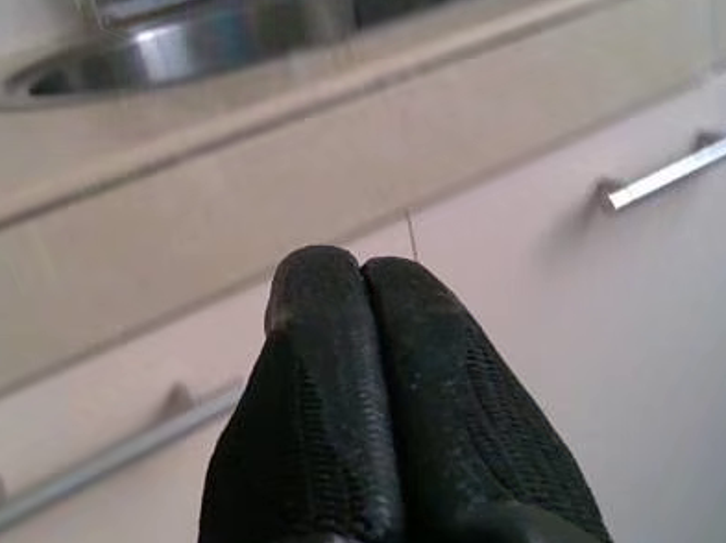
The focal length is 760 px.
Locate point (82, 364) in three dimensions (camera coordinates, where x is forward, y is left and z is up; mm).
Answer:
(336, 127, -42)

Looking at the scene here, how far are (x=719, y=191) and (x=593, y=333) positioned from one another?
0.141 metres

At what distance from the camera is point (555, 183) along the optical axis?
0.459 metres

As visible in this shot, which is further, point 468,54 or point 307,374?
point 468,54

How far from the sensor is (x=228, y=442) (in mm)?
69

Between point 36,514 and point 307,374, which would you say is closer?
point 307,374

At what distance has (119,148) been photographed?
1.064 feet

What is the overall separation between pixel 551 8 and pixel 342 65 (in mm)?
125

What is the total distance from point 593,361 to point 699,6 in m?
0.242

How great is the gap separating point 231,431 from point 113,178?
0.870 ft

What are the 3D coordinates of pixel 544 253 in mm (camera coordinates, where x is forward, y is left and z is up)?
(474, -111, 12)

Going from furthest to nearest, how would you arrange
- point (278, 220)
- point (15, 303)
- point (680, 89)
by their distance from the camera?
point (680, 89), point (278, 220), point (15, 303)

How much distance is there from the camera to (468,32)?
0.389 m

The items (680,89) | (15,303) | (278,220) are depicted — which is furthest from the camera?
(680,89)

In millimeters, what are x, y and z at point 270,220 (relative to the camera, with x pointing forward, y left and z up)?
(357, 45, 24)

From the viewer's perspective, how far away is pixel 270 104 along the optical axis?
1.125 feet

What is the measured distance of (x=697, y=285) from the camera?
1.880 ft

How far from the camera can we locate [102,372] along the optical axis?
34.3 cm

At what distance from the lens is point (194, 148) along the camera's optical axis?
0.326 meters

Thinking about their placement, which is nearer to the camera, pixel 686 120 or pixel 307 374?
pixel 307 374

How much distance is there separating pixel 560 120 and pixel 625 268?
0.135 meters

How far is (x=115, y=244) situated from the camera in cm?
32.1

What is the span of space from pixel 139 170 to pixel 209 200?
0.117 feet
